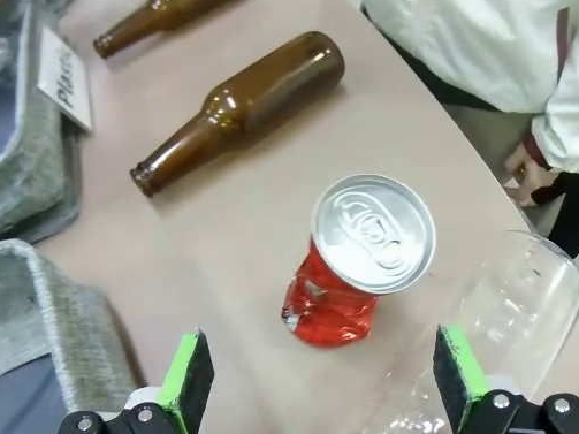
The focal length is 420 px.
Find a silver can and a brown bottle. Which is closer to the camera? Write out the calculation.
Silver can: pixel (372, 225), depth: about 16.8 cm
Brown bottle: pixel (244, 107), depth: about 29.9 cm
Depths: 16.8 < 29.9
Closer to the camera: silver can
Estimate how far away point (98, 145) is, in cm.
33.7
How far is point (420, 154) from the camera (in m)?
0.33
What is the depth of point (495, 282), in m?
0.28
